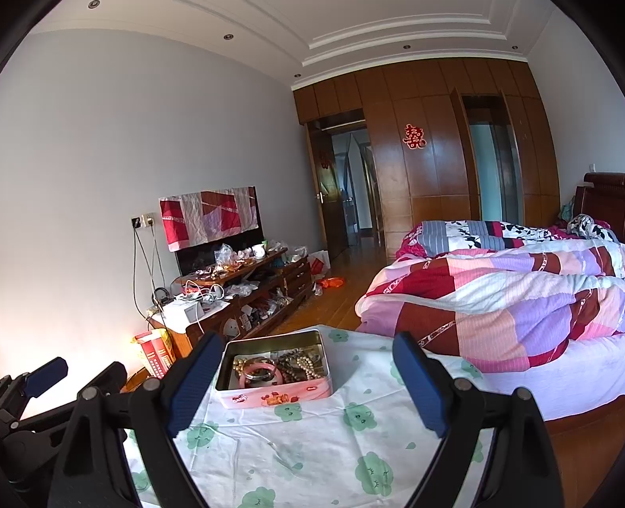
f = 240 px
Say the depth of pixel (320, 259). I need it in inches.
Pixel (320, 259) sits about 119.3 in away.
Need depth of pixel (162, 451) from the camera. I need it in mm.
Close to 42 mm.
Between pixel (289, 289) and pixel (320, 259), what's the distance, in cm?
That's roughly 105.0 cm.
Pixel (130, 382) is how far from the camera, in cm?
The camera is 108.3 cm from pixel (130, 382).
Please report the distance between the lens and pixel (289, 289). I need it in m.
The camera is 2.049 m from pixel (289, 289).
